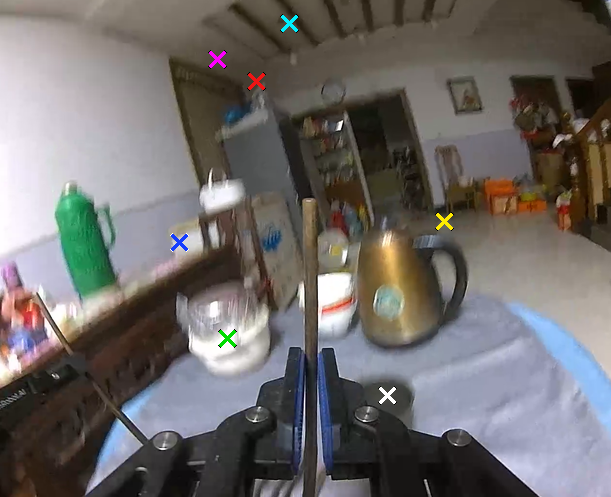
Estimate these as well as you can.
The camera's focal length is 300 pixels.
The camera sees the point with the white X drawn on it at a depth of 29 cm.
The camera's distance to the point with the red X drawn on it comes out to 398 cm.
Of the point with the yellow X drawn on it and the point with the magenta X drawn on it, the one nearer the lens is the point with the magenta X drawn on it.
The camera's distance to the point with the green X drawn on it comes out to 53 cm.
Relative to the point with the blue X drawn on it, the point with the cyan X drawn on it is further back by 78 cm.
